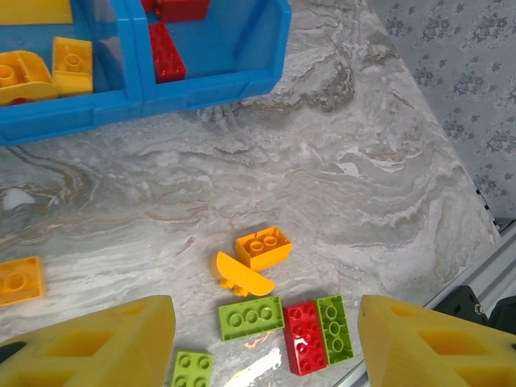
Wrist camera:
Which way should the end effector shift to line up with the blue tray at <231, 52>, left or right?
=> Going by the photo, left.
Shift needed to aim at the lime green lego at <192, 370>, excluding any forward motion?
=> Shift it 6.1 centimeters left and 17.5 centimeters down.
What move in the plane normal to the approach direction makes the tool tip face the green brick at <256, 316> head-on?
=> 0.8 centimeters left and 16.7 centimeters down, roughly.
I need the approach-axis distance from the fingertips to the lime green lego at <192, 370>.
=> Something like 10.4 centimeters.
Still short of the green brick at <256, 316> after the jaws advance 30 centimeters straight ahead? (yes/no)
=> no
Measured only along the gripper's pointing direction, how far away from the fingertips is the blue tray at <231, 52>?
=> The blue tray at <231, 52>: 36.6 centimeters.
